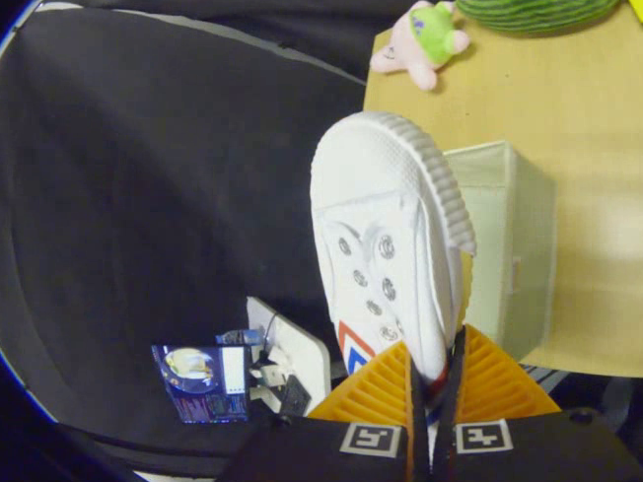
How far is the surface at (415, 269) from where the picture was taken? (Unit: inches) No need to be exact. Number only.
4
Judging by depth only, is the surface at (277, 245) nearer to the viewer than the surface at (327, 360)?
no
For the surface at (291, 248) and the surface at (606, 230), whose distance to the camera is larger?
surface at (291, 248)
